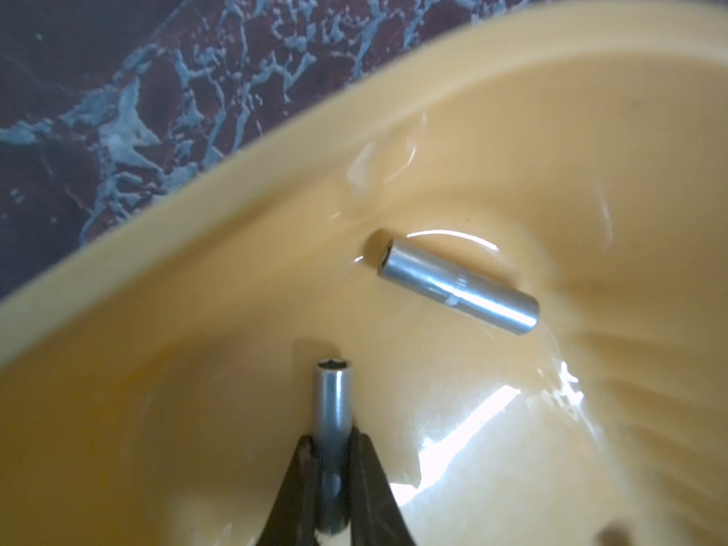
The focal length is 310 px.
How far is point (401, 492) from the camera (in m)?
0.10
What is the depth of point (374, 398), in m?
0.10
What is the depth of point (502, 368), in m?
0.10
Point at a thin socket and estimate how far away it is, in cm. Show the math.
Position in the image: (429, 275)
Endpoints: (384, 255), (537, 322)
Apparent size = √((537 - 384)² + (322 - 255)²) = 167 px
Real size ≈ 4.7 cm
Distance = focal length · real size / apparent size = 310 · 4.7 / 167 = 8.7 cm
